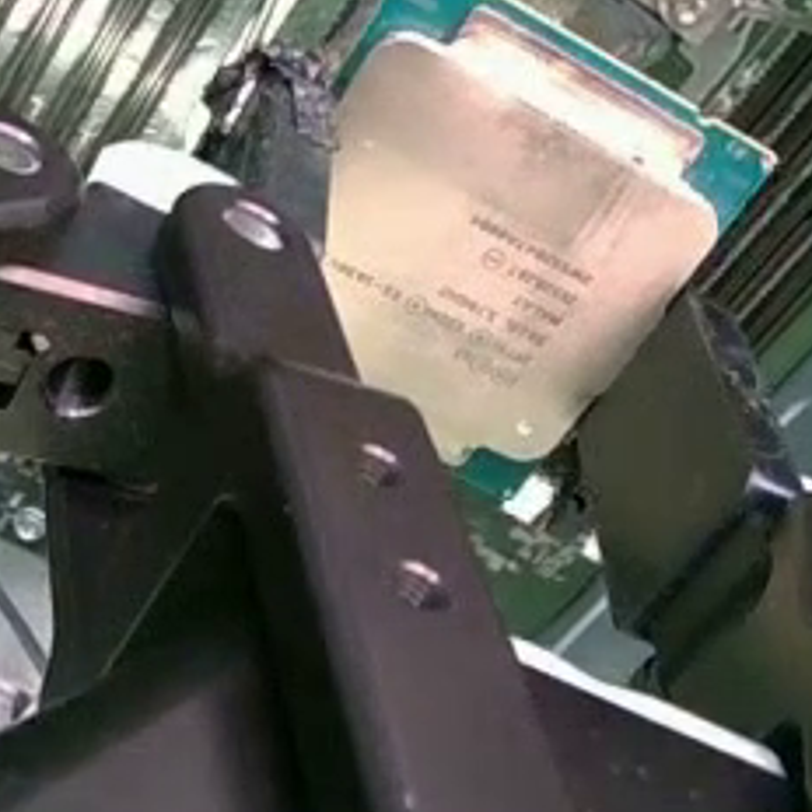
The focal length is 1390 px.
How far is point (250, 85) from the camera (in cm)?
14.7
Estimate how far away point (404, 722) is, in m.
0.070
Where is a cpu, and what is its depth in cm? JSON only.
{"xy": [540, 211], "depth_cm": 14.8}
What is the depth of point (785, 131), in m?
0.255
